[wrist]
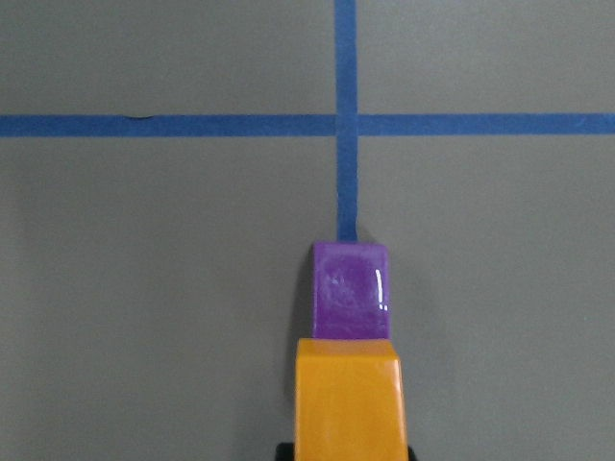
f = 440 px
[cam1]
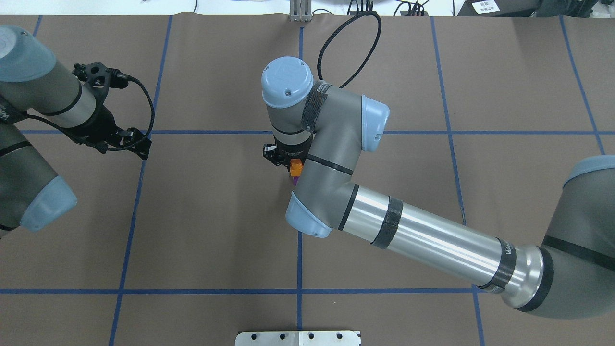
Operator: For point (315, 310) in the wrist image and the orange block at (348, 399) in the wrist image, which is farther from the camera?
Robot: point (315, 310) in the wrist image
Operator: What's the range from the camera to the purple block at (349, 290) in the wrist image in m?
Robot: 0.193
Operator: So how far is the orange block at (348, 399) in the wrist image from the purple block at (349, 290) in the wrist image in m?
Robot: 0.060
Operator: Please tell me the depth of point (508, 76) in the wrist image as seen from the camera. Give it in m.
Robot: 0.208
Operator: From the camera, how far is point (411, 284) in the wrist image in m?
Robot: 0.212
